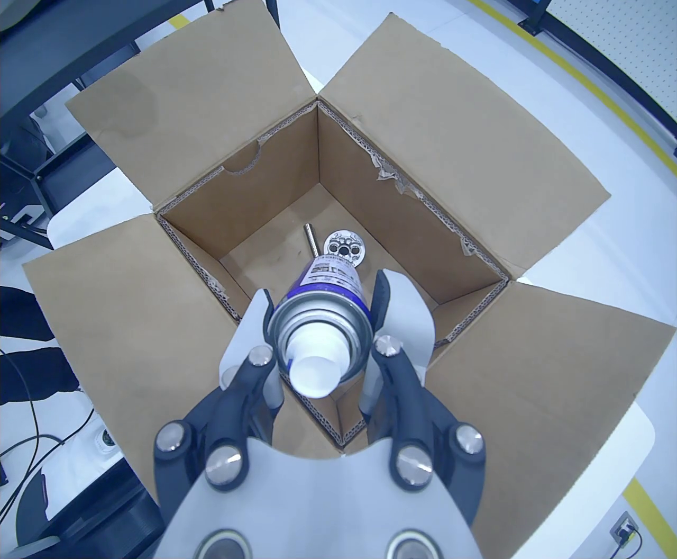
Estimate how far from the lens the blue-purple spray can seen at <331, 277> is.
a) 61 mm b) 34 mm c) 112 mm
c
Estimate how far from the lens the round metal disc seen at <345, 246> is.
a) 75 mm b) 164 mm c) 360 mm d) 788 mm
c
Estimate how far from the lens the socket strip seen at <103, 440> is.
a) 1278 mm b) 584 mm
b
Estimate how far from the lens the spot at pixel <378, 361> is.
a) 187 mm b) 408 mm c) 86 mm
c
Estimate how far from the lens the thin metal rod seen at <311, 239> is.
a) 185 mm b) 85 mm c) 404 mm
c
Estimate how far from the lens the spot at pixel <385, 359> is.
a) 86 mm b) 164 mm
a
